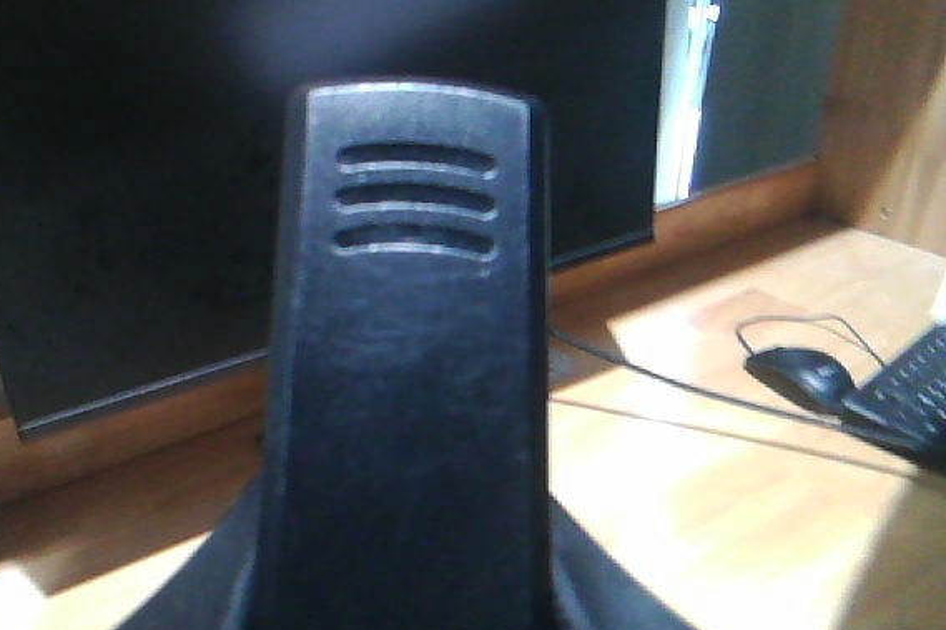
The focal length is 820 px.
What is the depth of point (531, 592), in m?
0.09
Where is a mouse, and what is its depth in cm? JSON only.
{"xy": [802, 378], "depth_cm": 78.1}
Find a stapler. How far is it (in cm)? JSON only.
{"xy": [406, 424], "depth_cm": 9.4}
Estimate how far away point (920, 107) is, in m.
1.02
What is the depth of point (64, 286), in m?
0.49
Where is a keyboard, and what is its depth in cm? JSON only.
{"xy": [913, 394], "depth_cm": 73.7}
